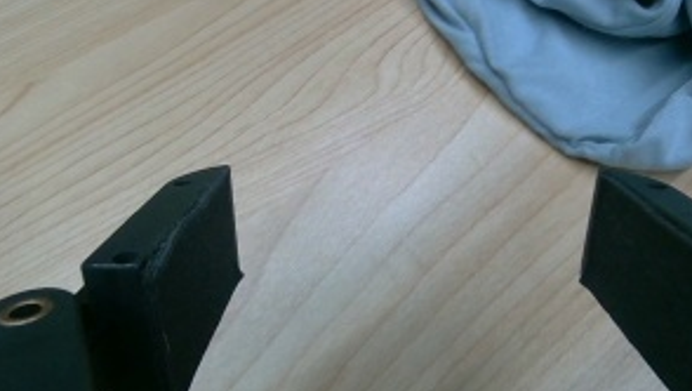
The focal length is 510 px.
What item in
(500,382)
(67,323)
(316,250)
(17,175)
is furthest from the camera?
(17,175)

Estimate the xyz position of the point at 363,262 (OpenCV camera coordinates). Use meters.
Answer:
(0.005, 0.019, 0.143)

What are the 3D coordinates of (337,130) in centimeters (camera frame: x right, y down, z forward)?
(-0.2, -2.1, 16.6)

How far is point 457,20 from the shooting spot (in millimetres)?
178

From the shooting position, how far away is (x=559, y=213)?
14.6 cm

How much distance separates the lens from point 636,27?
0.520ft

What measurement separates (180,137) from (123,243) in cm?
9.7

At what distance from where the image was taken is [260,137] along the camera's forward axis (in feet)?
0.55

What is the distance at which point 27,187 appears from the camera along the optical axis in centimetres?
16.3

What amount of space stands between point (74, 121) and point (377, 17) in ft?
0.37

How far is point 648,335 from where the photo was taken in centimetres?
6.9

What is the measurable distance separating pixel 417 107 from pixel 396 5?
0.165ft

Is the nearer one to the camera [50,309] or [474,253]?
[50,309]

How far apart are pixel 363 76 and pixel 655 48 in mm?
102

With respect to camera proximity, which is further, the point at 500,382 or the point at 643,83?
the point at 643,83

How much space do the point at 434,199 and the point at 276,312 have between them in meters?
0.06

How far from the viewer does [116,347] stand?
0.07m

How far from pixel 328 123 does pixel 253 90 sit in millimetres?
30

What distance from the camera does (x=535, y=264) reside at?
0.454 ft

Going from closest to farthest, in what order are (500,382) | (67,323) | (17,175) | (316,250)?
(67,323)
(500,382)
(316,250)
(17,175)

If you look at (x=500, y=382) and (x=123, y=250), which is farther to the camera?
(x=500, y=382)

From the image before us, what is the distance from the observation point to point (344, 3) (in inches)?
7.75

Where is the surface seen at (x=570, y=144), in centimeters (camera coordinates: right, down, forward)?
(6.9, -1.6, 15.4)
